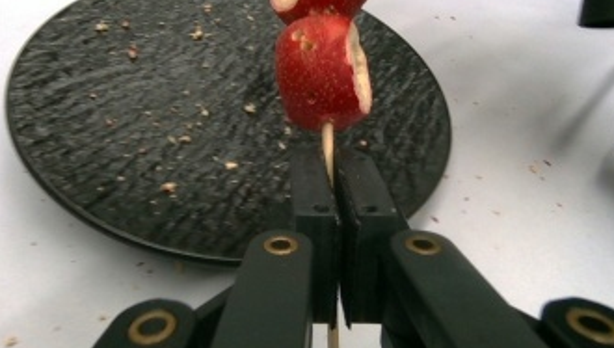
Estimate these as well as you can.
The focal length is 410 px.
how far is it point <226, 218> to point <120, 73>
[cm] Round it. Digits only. 10
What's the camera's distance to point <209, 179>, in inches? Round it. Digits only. 7
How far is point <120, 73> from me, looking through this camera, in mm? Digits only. 195
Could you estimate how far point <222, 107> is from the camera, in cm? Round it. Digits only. 20
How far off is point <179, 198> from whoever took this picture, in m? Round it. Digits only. 0.15
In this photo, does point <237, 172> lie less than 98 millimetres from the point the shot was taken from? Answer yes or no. No.
